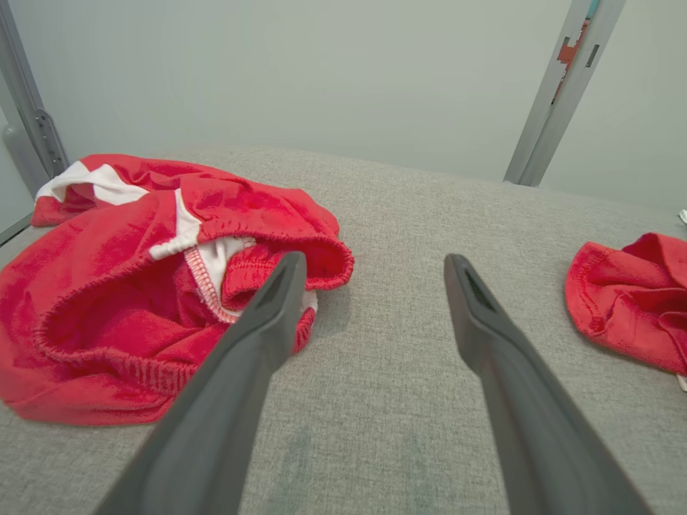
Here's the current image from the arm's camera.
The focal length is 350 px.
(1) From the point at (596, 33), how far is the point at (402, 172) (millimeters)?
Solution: ~442mm
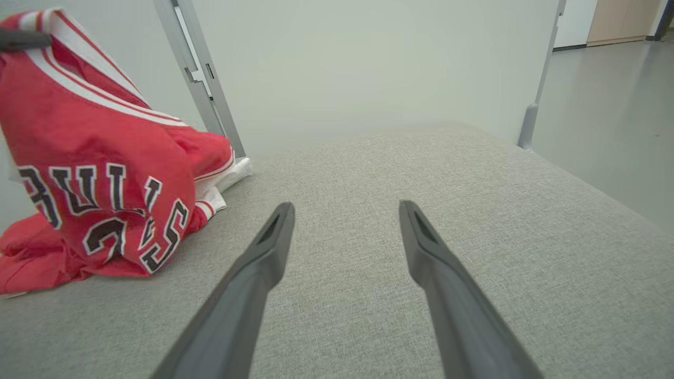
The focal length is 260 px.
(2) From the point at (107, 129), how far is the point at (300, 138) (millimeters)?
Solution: ~587mm
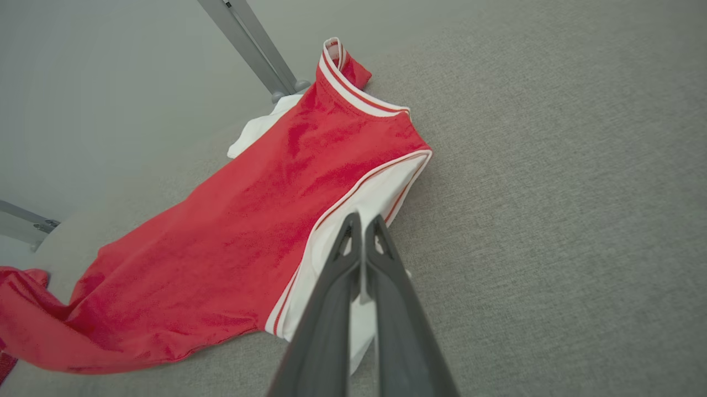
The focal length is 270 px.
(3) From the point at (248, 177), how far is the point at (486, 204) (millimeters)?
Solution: ~188mm
